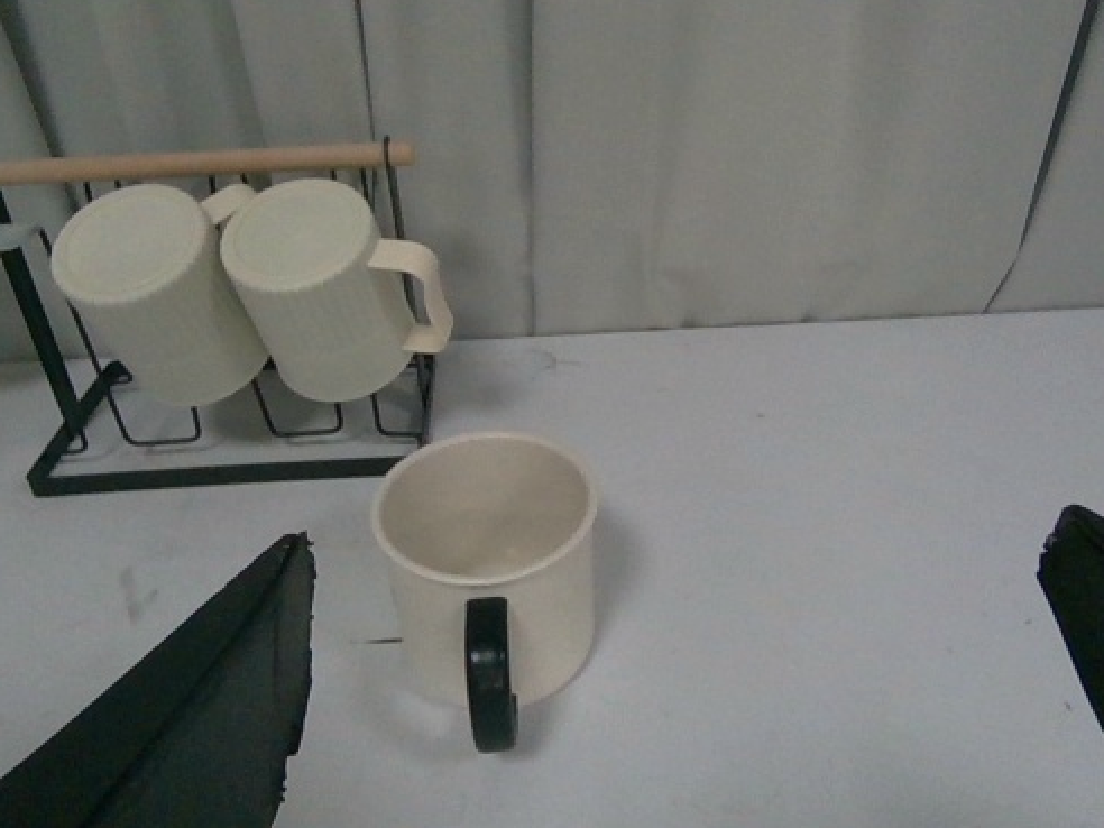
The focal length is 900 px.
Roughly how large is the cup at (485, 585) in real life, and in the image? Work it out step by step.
Actual size ≈ 13.5 cm
Edge pixels: (485, 434), (485, 750)
Size in the image = 750 - 434 = 316 px
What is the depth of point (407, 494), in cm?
39.1
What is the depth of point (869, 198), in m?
0.585
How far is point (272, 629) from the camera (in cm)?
8.7
